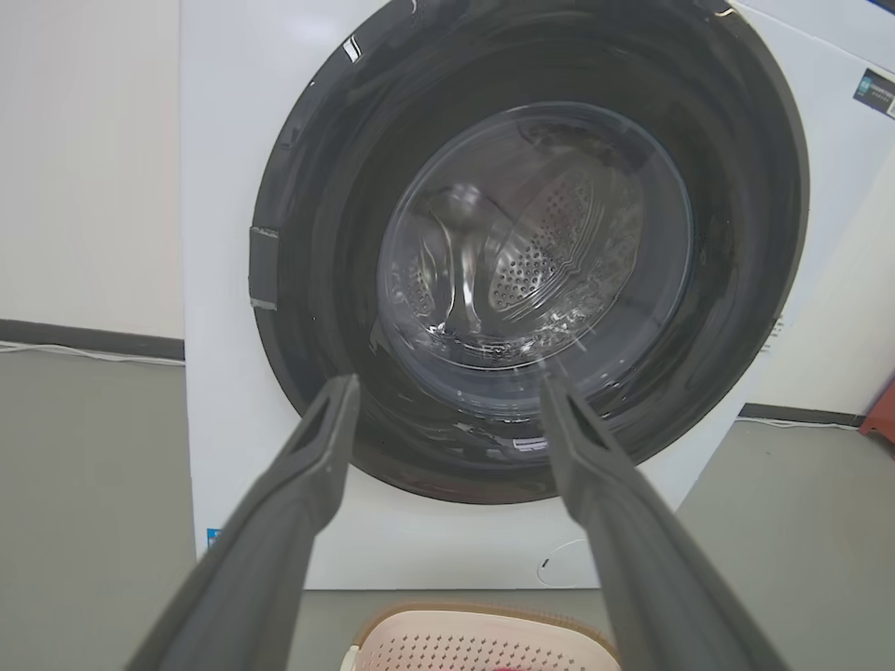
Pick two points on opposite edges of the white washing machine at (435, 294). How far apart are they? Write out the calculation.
True span: about 59.9 cm
Endpoints: (185, 294), (807, 294)
Apparent span = 807 - 185 = 622 px
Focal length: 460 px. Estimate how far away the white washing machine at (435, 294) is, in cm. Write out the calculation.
Depth = focal length * true span / apparent span = 460 * 59.9 / 622 = 44.3 cm
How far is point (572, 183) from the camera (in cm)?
42.2
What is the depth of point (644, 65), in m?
0.34
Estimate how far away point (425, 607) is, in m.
0.47
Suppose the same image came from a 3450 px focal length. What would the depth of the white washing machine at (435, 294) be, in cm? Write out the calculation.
Depth = focal length * true span / apparent span = 3450 * 59.9 / 622 = 332.2 cm
